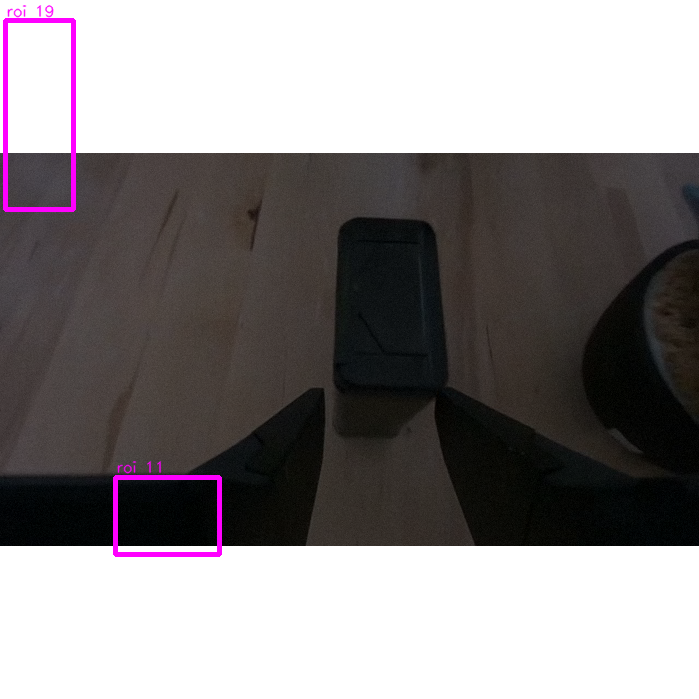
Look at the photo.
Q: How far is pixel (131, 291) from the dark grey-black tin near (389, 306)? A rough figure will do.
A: 0.15 metres
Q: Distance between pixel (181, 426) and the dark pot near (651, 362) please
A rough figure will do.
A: 0.19 metres
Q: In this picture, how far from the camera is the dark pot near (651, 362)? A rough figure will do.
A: 0.12 metres
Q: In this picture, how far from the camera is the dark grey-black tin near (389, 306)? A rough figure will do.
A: 0.10 metres
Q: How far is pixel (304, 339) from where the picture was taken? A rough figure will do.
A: 0.18 metres
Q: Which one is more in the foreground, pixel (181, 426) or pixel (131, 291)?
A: pixel (181, 426)
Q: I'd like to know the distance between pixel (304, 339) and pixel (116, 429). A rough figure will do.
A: 0.09 metres
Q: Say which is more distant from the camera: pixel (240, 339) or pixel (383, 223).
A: pixel (240, 339)
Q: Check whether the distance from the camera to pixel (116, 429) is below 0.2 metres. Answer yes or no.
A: yes
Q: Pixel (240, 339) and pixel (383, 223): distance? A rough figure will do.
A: 0.10 metres
